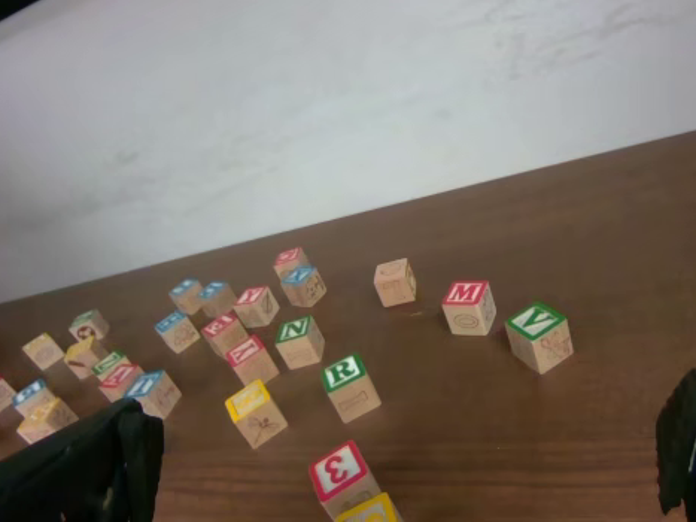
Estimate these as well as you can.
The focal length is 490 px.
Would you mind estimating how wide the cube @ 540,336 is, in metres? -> It's about 0.044 m across.
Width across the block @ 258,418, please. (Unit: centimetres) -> Roughly 3.0 cm.
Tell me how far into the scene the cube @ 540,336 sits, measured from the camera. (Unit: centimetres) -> The cube @ 540,336 sits about 30.7 cm away.
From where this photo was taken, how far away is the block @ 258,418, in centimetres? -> It's 35.0 cm away.
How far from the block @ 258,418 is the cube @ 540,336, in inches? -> It comes to 8.1 in.
